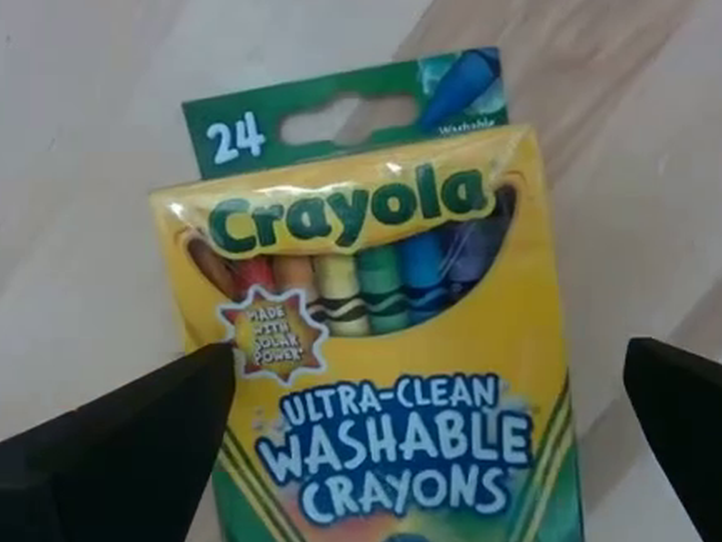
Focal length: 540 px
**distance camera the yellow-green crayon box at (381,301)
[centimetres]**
Approx. 9.6 cm.

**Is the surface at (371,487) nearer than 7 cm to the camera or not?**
No.

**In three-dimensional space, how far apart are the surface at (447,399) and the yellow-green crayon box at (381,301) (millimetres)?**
Approx. 22 mm.

